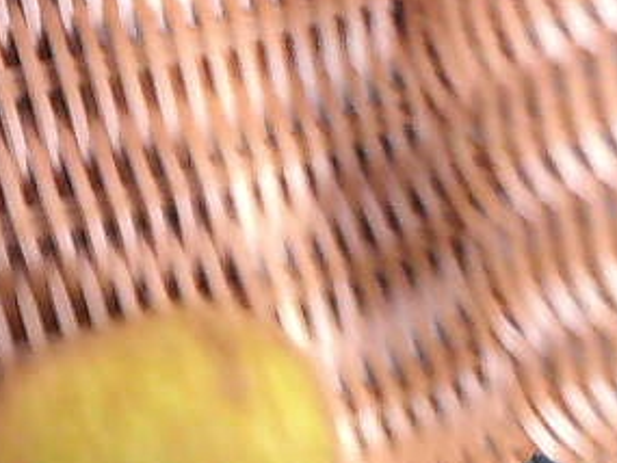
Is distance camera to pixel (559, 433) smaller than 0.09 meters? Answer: no
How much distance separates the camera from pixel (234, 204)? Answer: approx. 0.171 meters
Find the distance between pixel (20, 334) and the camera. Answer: approx. 0.159 meters
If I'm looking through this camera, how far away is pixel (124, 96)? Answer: approx. 0.168 meters
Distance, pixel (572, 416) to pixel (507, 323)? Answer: approx. 0.019 meters
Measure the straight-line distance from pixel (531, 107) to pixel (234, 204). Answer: approx. 0.052 meters
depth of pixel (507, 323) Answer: approx. 0.179 meters
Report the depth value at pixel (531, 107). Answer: approx. 0.166 meters
